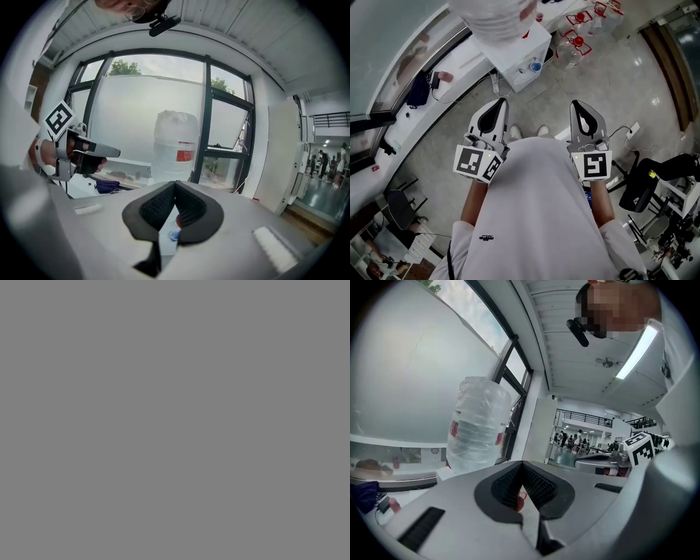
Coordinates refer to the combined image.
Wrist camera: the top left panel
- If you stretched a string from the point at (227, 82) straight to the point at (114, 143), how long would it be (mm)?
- I'd say 1982 mm.
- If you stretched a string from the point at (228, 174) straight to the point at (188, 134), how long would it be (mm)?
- I'd say 1485 mm.
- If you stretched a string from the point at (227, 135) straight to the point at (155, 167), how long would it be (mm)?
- I'd say 1289 mm.
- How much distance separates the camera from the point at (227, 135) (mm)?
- Its depth is about 1245 mm.
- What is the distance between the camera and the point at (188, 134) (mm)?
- Close to 396 mm.
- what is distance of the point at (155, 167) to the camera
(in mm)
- Its depth is about 420 mm.
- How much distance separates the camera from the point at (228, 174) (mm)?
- 1327 mm or so.
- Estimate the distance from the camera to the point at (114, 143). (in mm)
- Somewhere near 955 mm.
